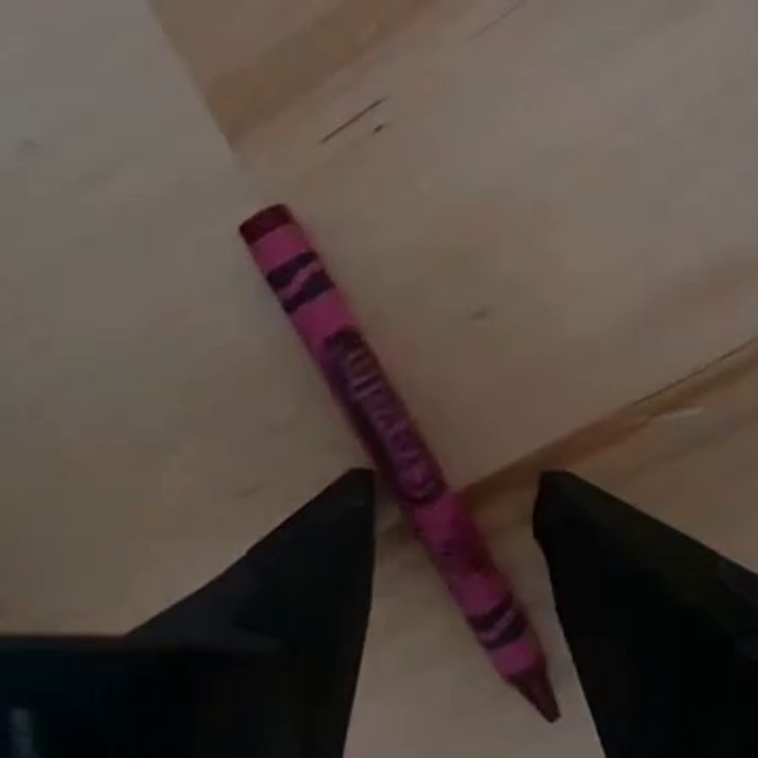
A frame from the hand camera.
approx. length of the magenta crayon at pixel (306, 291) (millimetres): 86
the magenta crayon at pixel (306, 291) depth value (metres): 0.091
